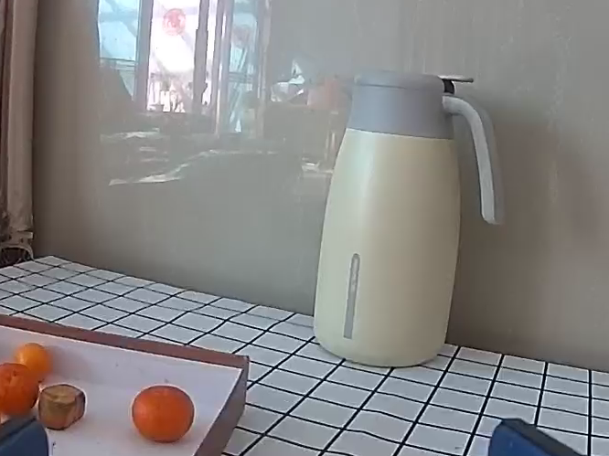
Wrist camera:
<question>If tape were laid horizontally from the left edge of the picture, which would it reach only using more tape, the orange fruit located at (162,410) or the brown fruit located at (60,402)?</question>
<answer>the orange fruit</answer>
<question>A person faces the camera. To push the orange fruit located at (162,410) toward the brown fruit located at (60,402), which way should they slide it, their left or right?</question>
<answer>right</answer>
